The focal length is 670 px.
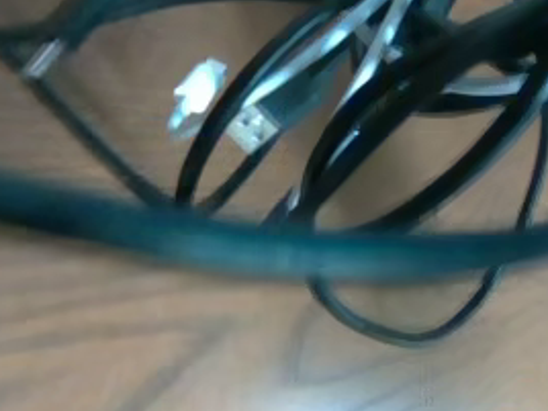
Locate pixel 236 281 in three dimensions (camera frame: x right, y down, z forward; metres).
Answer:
(-0.017, 0.034, 0.303)

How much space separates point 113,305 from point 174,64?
10.3 centimetres

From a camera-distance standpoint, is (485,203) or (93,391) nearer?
(93,391)

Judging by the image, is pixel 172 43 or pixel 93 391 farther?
pixel 172 43

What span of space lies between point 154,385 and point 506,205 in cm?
43.5

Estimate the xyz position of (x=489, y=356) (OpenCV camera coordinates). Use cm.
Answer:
(18.0, 12.6, 54.7)

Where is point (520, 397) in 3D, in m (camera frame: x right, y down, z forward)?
(0.229, 0.179, 0.608)

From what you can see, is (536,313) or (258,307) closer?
(258,307)

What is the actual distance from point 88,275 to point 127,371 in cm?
4.1

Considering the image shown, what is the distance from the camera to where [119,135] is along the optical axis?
0.255m

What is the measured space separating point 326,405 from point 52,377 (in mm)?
172

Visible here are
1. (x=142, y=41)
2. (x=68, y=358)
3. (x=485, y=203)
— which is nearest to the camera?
(x=68, y=358)

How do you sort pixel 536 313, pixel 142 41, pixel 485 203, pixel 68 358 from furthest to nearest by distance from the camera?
pixel 536 313 > pixel 485 203 > pixel 142 41 > pixel 68 358

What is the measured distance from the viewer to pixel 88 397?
238 mm

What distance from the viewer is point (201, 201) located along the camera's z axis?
11.29 inches

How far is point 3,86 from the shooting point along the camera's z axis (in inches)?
8.61

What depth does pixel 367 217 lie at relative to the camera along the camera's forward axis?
0.400 metres

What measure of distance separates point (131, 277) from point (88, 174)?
4.3cm

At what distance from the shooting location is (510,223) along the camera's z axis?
0.610 m

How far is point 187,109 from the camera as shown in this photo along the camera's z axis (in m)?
0.285

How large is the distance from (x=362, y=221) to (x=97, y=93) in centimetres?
19.7

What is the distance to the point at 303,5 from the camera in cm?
36.2

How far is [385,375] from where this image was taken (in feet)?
1.334
